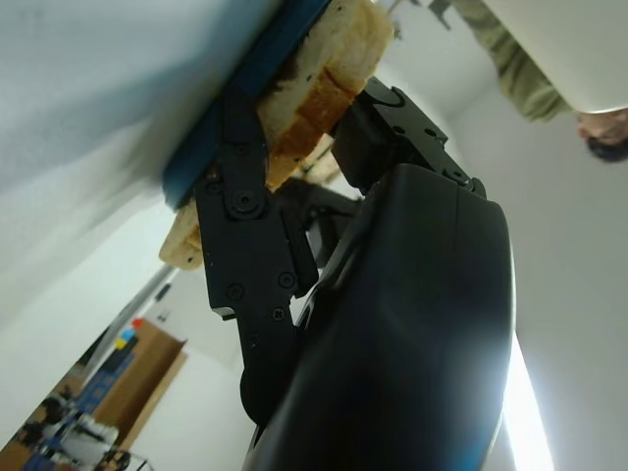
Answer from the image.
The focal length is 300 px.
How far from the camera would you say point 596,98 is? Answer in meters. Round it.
I'd say 0.17 meters.
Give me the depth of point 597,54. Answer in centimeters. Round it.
It's about 15 centimeters away.
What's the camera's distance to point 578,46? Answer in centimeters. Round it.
15 centimeters from the camera.
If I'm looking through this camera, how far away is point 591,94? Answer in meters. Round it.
It's about 0.17 meters away.
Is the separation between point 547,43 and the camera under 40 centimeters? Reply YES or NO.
YES.
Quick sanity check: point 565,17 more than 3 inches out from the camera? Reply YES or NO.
YES.
